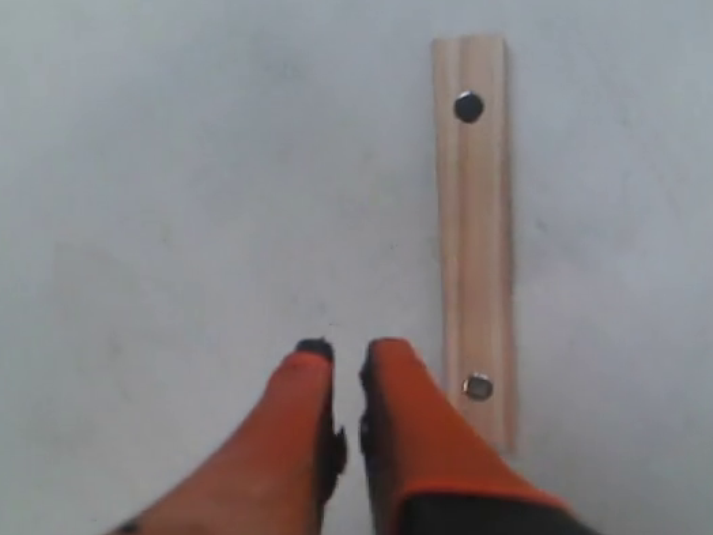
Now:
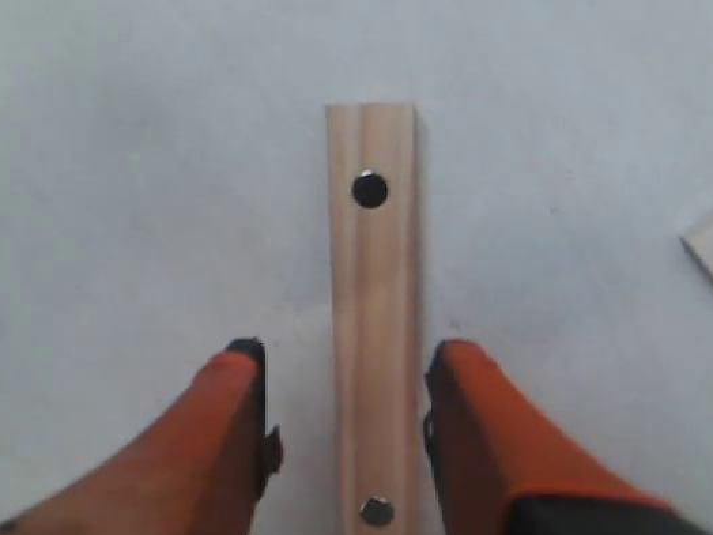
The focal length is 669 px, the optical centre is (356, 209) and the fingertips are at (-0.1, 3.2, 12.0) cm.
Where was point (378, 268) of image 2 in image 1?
[476, 173]
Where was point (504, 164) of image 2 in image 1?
[580, 82]
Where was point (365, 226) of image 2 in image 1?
[464, 138]
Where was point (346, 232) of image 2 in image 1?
[449, 144]
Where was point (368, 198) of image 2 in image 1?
[466, 114]
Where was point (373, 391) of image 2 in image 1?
[473, 284]
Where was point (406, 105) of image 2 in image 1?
[497, 36]
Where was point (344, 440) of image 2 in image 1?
[449, 326]
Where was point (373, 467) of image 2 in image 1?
[474, 349]
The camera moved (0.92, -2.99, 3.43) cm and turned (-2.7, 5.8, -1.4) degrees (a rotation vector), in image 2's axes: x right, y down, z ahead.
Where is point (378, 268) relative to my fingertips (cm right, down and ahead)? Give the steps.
Same point in image 1: (476, 173)
Lens distortion: small
Corrected for the turn = (476, 173) rotated by (2.7, -5.8, 1.4) degrees = (409, 144)
Parallax in y = 144 - 268 = -124 px
Pixels from centre = 144 - 209 = -65 px
Depth = (focal length * move down - pixels from centre * move ahead) / parallax = (669 * (-2.99) - (-65) * 3.43) / (-124) = (-2000.31 - (-222.95)) / (-124) = -1777.36 / (-124) = 14.3 cm
Right of the camera = (x - centre x) * depth / focal length = (378 - 356) * 14.3 / 669 = 0.5 cm
Down from the camera = (y - centre y) * depth / focal length = (268 - 209) * 14.3 / 669 = 1.3 cm
Offset = (right, down, depth) - fingertips = (0.5, 1.3, 14.3) - (-0.1, 3.2, 12.0) = (0.6, -1.9, 2.3) cm
Between the fingers? no
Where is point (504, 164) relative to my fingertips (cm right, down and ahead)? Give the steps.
Same point in image 1: (580, 82)
Lens distortion: small
Corrected for the turn = (580, 82) rotated by (2.7, -5.8, 1.4) degrees = (512, 58)
Parallax in y = 58 - 164 = -106 px
Pixels from centre = 58 - 209 = -151 px
Depth = (focal length * move down - pixels from centre * move ahead) / parallax = (669 * (-2.99) - (-151) * 3.43) / (-106) = (-2000.31 - (-517.93)) / (-106) = -1482.38 / (-106) = 14.0 cm
Right of the camera = (x - centre x) * depth / focal length = (504 - 356) * 14.0 / 669 = 3.1 cm
Down from the camera = (y - centre y) * depth / focal length = (164 - 209) * 14.0 / 669 = -0.9 cm
Offset = (right, down, depth) - fingertips = (3.1, -0.9, 14.0) - (-0.1, 3.2, 12.0) = (3.2, -4.1, 2.0) cm
Between the fingers? no
